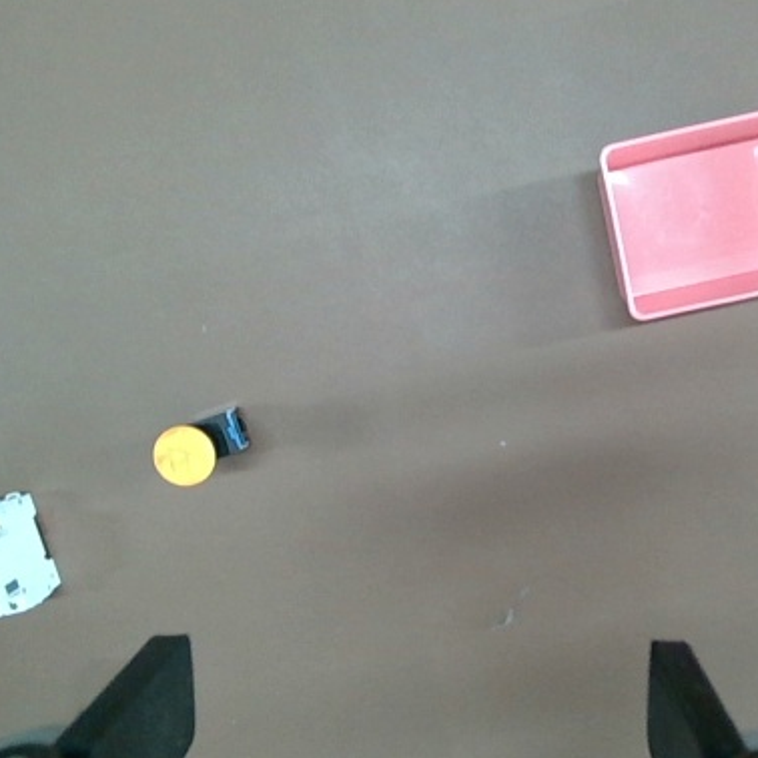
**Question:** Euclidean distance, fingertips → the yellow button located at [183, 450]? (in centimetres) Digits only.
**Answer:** 37.5

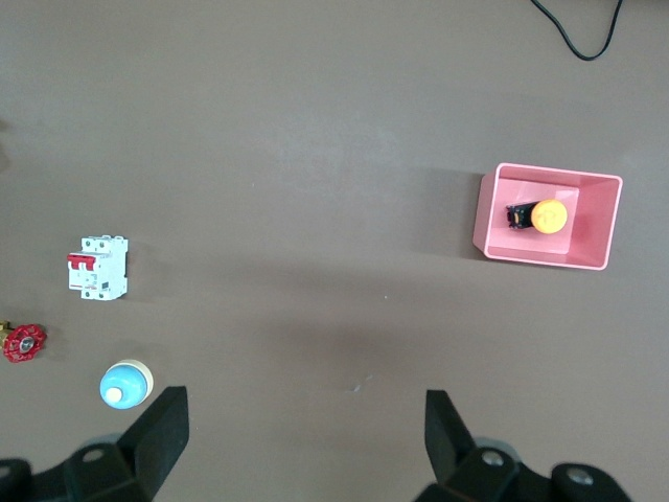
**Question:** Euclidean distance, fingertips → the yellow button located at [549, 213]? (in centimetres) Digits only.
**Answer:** 39.1

